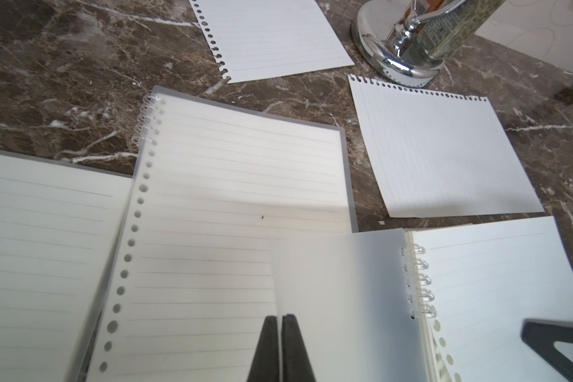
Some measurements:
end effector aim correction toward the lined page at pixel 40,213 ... 0.156 m to the left and 0.013 m up
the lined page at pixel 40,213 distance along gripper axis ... 0.067 m
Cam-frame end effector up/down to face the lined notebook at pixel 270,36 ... Up
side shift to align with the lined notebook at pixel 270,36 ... 0.009 m to the left
